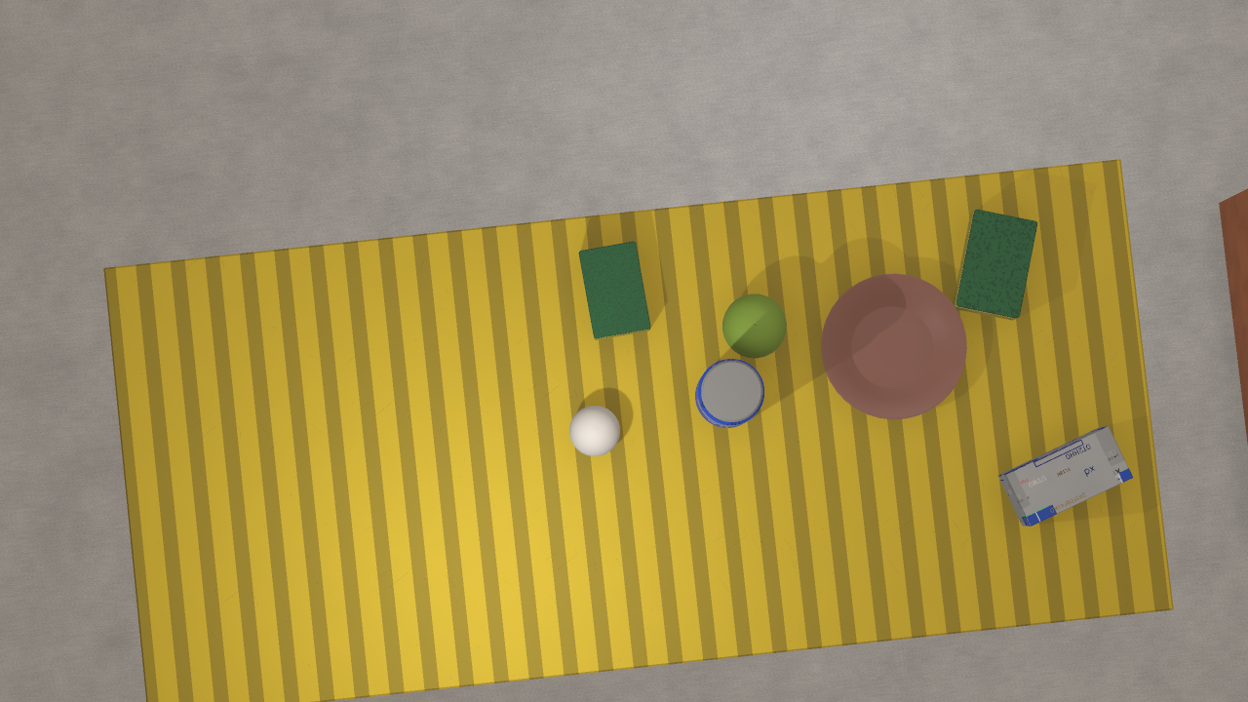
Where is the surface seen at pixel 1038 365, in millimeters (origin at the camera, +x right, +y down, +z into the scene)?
(466, 16, 3273)

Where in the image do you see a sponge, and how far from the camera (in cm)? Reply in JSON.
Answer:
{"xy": [994, 264], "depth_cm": 323.9}

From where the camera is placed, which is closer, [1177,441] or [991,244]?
[991,244]

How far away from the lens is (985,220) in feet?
10.635

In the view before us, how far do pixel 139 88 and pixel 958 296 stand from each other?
145.0 cm

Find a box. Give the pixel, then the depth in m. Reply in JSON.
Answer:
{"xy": [1066, 476], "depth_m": 3.195}

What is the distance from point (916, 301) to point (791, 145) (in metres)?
0.937

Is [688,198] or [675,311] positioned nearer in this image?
[675,311]

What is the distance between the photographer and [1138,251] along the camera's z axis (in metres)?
4.162

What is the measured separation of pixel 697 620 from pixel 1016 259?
0.536 meters

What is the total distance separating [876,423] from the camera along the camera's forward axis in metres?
3.269

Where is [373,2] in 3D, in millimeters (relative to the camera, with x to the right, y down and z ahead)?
(-358, -499, 4178)

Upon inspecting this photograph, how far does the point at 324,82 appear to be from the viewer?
4.172 metres

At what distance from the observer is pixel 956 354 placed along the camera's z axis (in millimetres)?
3256

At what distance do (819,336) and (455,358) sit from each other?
40.9 centimetres

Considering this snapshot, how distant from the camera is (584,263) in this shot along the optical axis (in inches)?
127.55

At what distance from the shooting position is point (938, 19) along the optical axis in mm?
4179

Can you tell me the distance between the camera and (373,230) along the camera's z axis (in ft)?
13.650

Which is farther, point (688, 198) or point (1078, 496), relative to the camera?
point (688, 198)
